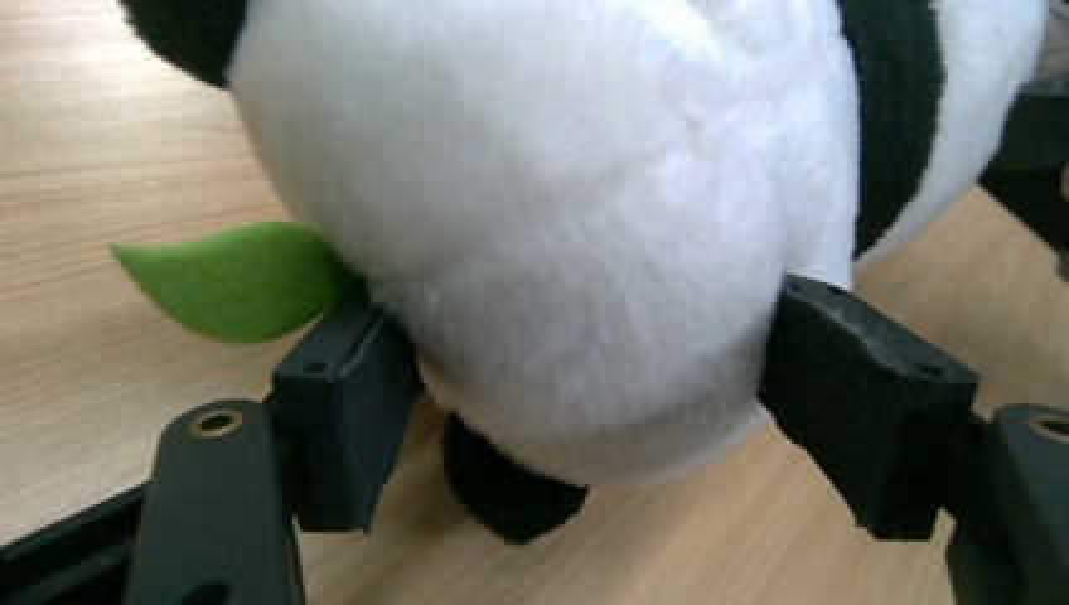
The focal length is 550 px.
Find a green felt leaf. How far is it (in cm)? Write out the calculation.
Position in the image: (243, 283)
Edges: (228, 233), (245, 340)
Size in pixels = sqrt((245 - 228)^2 + (340 - 233)^2) = 108 px
Actual size ≈ 1.8 cm
Depth = focal length * actual size / size in pixels = 550 * 1.8 / 108 = 9.2 cm
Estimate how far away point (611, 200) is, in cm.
8.6
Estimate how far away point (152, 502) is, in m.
0.053
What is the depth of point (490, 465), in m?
0.133
